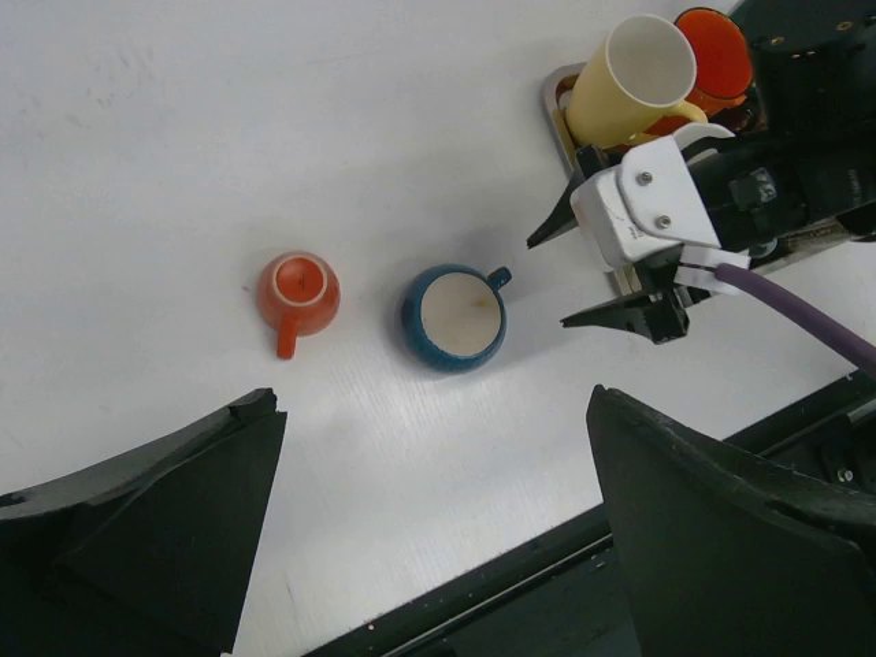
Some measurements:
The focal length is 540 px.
Do we move right or left to line up with the yellow mug near x=637, y=81?
right
Determine how far the end effector tips are from the small orange mug near x=299, y=288.
25.0 centimetres
Is the gripper to the left of the blue mug near x=455, y=320 in the image? Write 1 for yes and 0 for no.
1
distance from camera to the blue mug near x=455, y=320?
39.1 centimetres
Given the gripper's current pointing direction, how far ahead of the fingertips is the yellow mug near x=637, y=81?
38.9 centimetres
